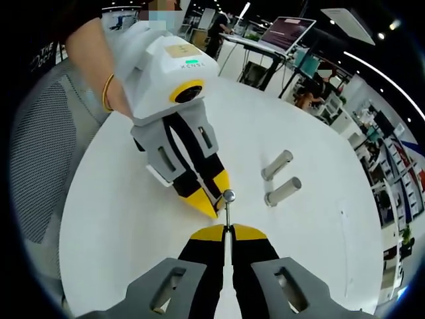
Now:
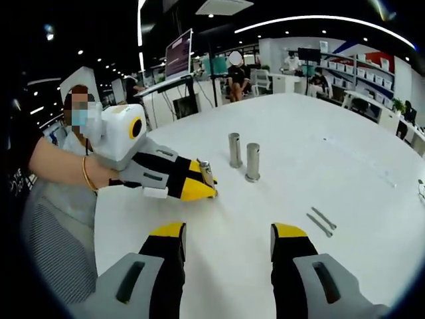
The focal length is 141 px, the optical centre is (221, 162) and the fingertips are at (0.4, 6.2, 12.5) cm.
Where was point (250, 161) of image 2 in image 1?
[282, 189]
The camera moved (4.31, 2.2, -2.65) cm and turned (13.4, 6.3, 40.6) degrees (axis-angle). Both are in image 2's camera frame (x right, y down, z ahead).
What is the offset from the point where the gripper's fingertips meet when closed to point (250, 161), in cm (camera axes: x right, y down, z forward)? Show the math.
In image 1: (282, 189)
Lens distortion: too large to triangulate
Depth ~ 21.3 cm
Right of the camera = (x - centre x) * depth / focal length = (250 - 221) * 21.3 / 141 = 4.4 cm
Down from the camera = (y - centre y) * depth / focal length = (161 - 162) * 21.3 / 141 = -0.2 cm
Offset = (right, down, depth) - fingertips = (4.4, -0.2, 21.3) - (0.4, 6.2, 12.5) = (4.0, -6.4, 8.8) cm
Between the fingers? no
